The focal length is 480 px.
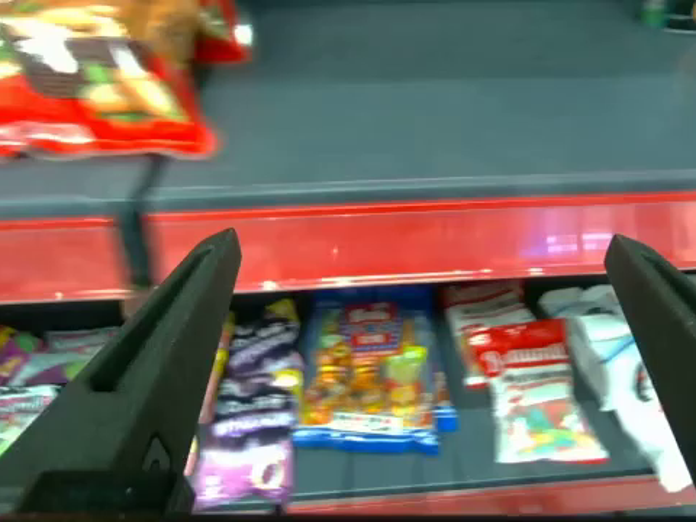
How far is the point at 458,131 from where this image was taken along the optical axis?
25.3 centimetres

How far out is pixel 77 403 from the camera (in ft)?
0.261

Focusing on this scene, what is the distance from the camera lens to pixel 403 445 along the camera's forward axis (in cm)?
49.0

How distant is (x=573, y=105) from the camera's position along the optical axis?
0.271 meters

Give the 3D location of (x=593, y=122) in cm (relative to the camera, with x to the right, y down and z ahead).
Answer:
(13.6, -7.7, 25.3)

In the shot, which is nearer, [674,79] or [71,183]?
[71,183]

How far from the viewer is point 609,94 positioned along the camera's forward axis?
0.913 feet

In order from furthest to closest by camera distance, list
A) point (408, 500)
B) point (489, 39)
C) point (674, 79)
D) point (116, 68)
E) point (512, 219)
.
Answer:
point (408, 500)
point (489, 39)
point (674, 79)
point (116, 68)
point (512, 219)

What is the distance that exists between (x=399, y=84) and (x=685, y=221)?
18.1cm

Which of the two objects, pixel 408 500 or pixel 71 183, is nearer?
pixel 71 183

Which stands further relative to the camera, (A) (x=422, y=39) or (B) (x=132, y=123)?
(A) (x=422, y=39)

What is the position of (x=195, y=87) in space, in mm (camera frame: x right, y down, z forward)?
(-95, -109, 313)

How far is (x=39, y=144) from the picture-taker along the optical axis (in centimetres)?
25.7

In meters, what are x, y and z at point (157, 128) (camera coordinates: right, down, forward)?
(-0.095, -0.067, 0.253)

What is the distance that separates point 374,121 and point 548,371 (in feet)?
1.303

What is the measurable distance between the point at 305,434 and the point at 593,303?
1.322 feet

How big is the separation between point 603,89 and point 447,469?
0.385m

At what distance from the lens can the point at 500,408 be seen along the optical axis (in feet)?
1.699

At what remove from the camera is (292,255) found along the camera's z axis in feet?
0.728

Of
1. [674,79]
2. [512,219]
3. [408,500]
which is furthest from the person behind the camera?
[408,500]

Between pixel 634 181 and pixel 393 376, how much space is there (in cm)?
37.1

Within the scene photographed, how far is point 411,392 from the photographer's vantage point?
0.519 metres

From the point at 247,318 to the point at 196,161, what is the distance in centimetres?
42.6
